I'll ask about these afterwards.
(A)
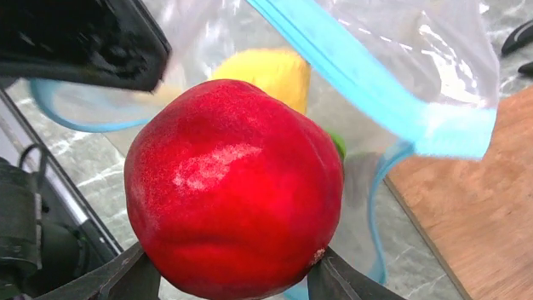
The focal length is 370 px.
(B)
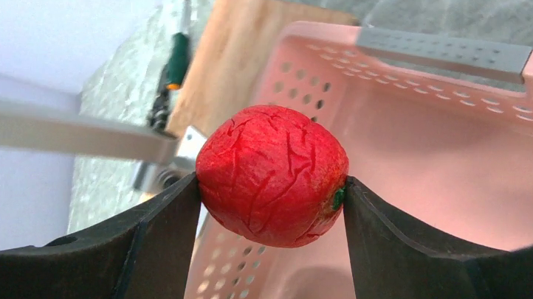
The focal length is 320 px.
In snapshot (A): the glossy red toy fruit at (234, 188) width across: 3 inches.
